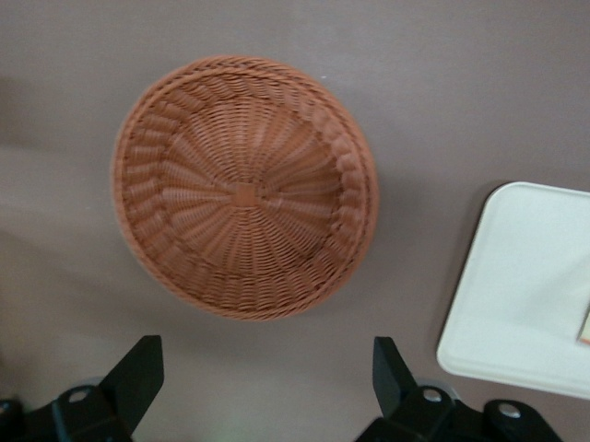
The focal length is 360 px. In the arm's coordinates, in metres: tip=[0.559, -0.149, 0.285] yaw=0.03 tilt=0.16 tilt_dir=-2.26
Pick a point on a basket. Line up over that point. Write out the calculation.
Basket: pixel (244, 179)
Where the gripper would land: (310, 204)
Offset right in the picture ≈ -0.077 m
Offset up in the picture ≈ 0.030 m
Picture right, in the arm's axes = (cos(yaw), sin(yaw)) = (cos(0.03), sin(0.03)) = (1.000, 0.030)
Picture up, in the arm's axes = (-sin(yaw), cos(yaw)) = (-0.030, 1.000)
Move = offset right · picture right + offset up · picture up = -0.077 · (1.000, 0.030) + 0.030 · (-0.030, 1.000) = (-0.078, 0.028) m
Target = tip + move = (0.559, -0.149) + (-0.078, 0.028) = (0.481, -0.121) m
Distance to move = √((-0.078)² + 0.028²) = 0.083 m
Lined up already (within 0.02 m)? 0.083 ≥ 0.02, so no
